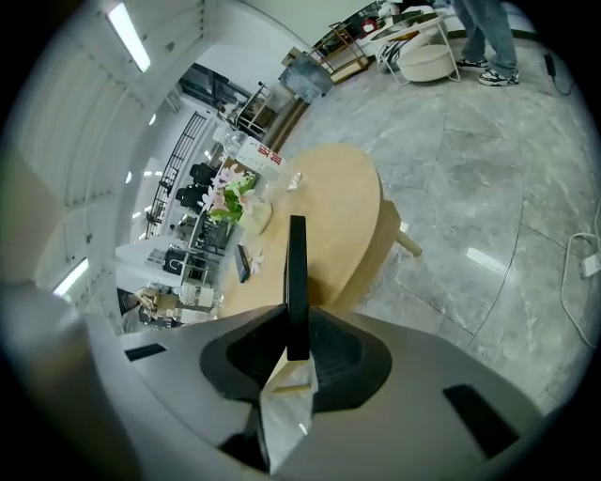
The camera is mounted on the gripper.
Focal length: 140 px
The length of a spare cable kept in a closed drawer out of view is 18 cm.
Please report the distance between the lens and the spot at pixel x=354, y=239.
18.8 cm.
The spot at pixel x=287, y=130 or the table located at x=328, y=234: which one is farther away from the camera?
The spot at pixel x=287, y=130.
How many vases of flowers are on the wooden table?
There is one vase of flowers on the wooden table.
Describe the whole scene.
A gripper reaches over a light wooden table that holds a vase of pink and white flowers, a white box and a dark flat object. Around it is a bright indoor space with a shiny grey tiled floor, ceiling lights and racks or shelves in the background. Near the top, someone in jeans and sneakers stands beside a pale rounded piece of furniture.
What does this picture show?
It shows a wide, round-edged view from a gripper over a light wooden table with a vase of flowers, in a bright room with a grey tiled floor.
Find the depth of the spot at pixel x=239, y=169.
246.9 cm.
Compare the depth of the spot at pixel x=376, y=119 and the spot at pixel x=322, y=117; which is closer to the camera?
The spot at pixel x=376, y=119.
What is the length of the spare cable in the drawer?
The spare cable is 18 cm long.
